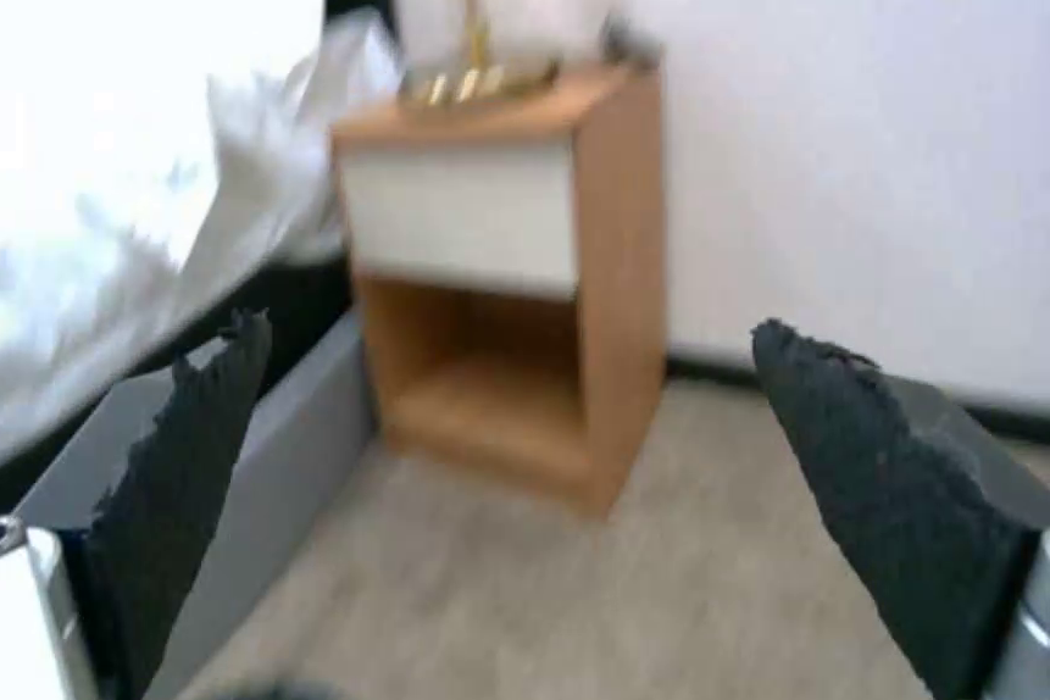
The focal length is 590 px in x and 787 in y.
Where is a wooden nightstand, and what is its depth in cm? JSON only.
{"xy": [507, 225], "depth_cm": 73.1}
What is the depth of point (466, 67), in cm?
83.3
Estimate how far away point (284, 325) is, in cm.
87.7
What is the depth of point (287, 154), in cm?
77.4
